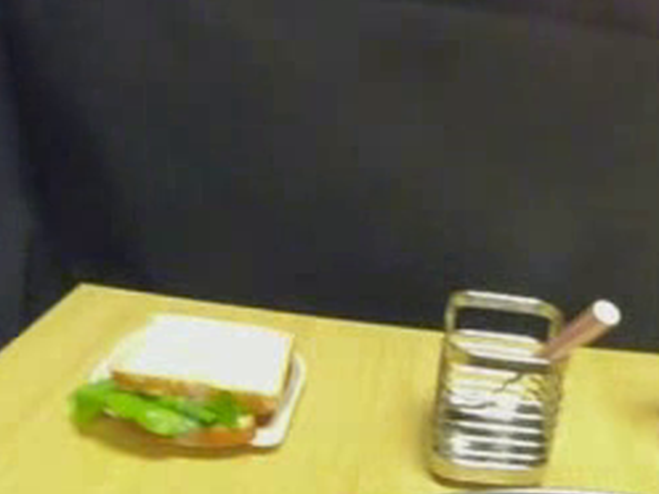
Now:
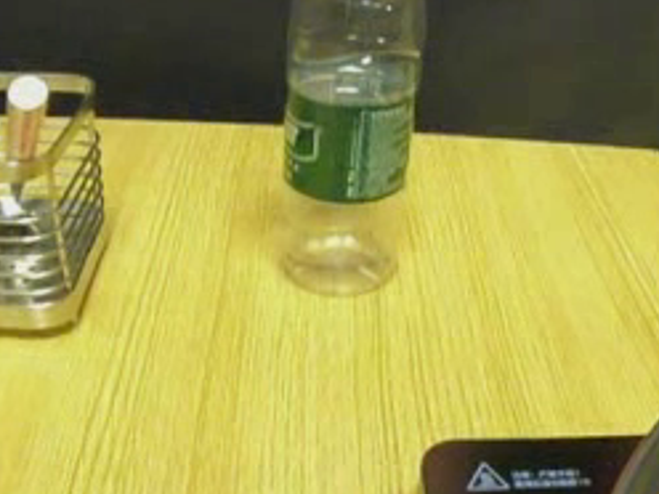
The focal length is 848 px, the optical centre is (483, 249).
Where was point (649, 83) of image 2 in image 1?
out of view
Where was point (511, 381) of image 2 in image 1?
out of view
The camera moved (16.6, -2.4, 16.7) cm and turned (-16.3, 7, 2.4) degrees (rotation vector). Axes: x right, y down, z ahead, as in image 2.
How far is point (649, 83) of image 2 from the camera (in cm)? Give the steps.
Same point in image 1: out of view, so can't triangulate
Depth ≈ 67.7 cm
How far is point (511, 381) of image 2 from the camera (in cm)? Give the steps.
Same point in image 1: out of view, so can't triangulate
Depth ≈ 38.1 cm
